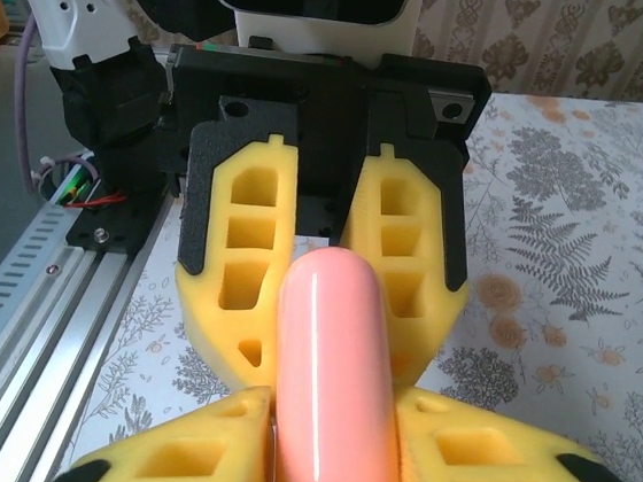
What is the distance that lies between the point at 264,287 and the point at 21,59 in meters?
0.367

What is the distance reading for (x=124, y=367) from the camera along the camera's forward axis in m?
0.344

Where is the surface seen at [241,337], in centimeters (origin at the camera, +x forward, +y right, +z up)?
(9.5, -1.7, -2.1)

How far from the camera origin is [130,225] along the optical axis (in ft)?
1.419

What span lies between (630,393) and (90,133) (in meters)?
0.486

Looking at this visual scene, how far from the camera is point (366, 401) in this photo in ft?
0.244

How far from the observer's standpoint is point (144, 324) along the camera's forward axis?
370 millimetres

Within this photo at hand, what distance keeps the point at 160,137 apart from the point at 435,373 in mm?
282

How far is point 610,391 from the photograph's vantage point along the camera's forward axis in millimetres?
339

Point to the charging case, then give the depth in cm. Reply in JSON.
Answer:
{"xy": [333, 364], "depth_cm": 7.7}

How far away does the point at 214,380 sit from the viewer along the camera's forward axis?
1.112 ft

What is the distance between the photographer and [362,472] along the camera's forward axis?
0.226ft

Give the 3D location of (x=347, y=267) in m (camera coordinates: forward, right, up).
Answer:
(0.087, 0.005, -0.005)

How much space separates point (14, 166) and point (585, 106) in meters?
0.733

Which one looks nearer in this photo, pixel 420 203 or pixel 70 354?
pixel 420 203

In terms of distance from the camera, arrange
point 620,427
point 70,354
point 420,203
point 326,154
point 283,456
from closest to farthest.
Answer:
point 283,456
point 420,203
point 326,154
point 620,427
point 70,354

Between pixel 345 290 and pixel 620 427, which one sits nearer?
pixel 345 290

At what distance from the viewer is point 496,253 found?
431 mm
